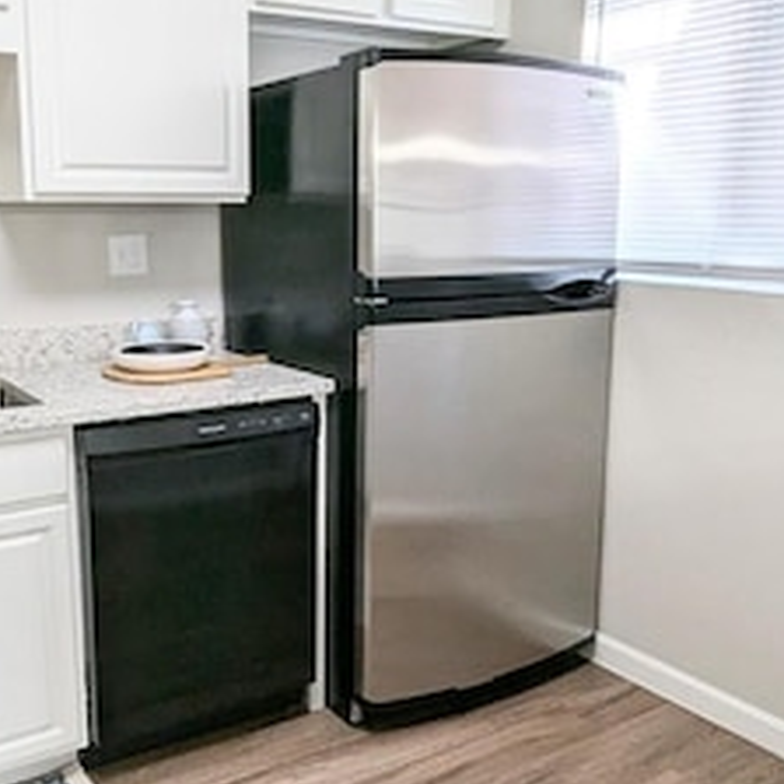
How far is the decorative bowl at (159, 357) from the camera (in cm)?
239.8
